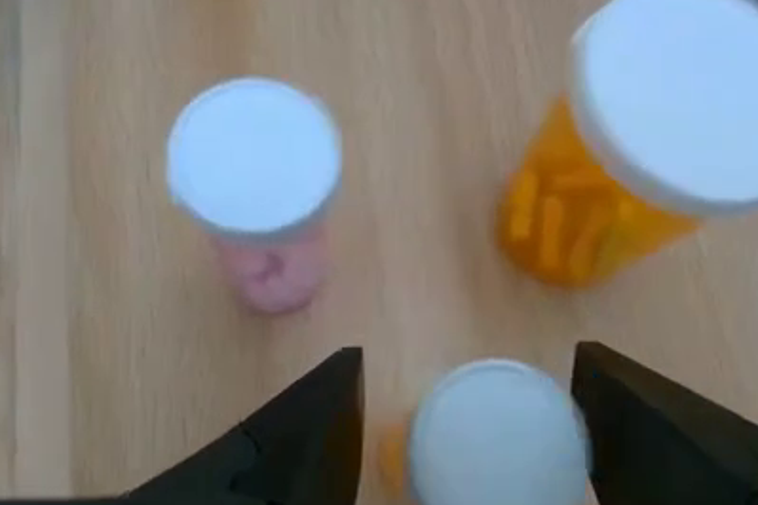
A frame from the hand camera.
Project the fingertip-to-wide orange bottle seen at (660, 150) vector onto the approach axis: how long is it?
0.8 cm
which closer to fingertip, the small orange bottle seen at (498, 460) or the pink bottle seen at (253, 179)
(A) the small orange bottle
(B) the pink bottle
A
The wide orange bottle seen at (660, 150): lateral and vertical shift needed to align the TCP?
(A) right by 3.2 cm, then down by 3.8 cm
(B) left by 3.2 cm, then up by 3.8 cm
(C) right by 3.2 cm, then up by 3.8 cm
(D) left by 3.2 cm, then down by 3.8 cm
C
